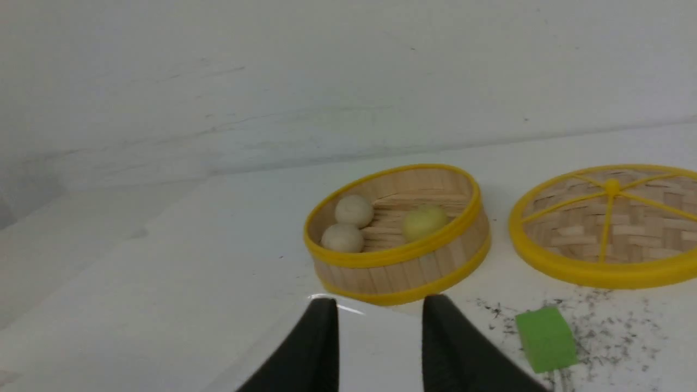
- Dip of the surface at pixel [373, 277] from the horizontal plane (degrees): 89
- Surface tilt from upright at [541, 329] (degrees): 85
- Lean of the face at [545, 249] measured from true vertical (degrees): 78
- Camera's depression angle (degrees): 24
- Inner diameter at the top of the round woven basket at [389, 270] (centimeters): 20.9
